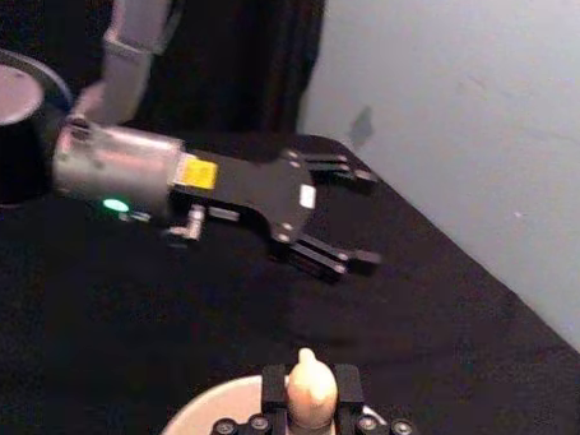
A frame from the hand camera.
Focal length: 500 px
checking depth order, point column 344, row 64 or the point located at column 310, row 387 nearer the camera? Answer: The point located at column 310, row 387.
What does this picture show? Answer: It shows a robot gripper holding a pale, rounded object in the foreground while another robot arm with an open gripper hovers over a dark surface.
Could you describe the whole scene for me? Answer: A silver and black robot arm with an open two-fingered gripper reaches in from the left over a dark surface. At the bottom, the camera's own gripper holds a pale, rounded object with a small nub on top, above a light-coloured round item. A pale bluish-grey wall fills the right side.
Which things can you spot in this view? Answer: I can see a robot arm with a two-fingered gripper, a second gripper holding a pale rounded object, a light round item beneath it, a dark cloth-like surface and a pale wall.
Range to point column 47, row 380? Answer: 34.3 cm.
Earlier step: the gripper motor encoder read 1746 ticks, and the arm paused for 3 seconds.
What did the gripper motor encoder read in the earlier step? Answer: The gripper motor encoder read 1746 ticks.
